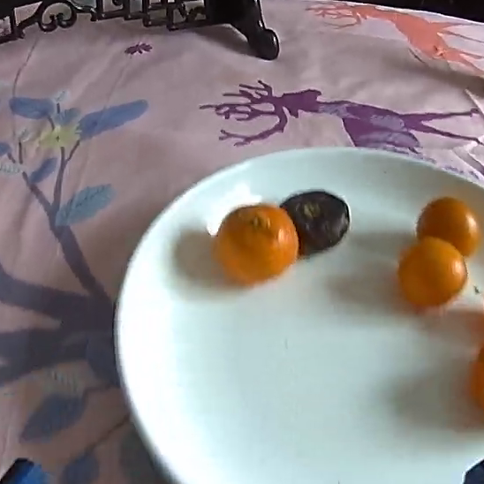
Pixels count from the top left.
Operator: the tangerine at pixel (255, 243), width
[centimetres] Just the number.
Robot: 4.2
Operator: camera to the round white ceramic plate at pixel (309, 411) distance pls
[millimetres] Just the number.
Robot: 237
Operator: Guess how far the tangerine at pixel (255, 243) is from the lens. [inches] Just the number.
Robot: 10.2
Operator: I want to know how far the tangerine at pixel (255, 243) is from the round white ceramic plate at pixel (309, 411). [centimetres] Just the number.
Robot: 8.3
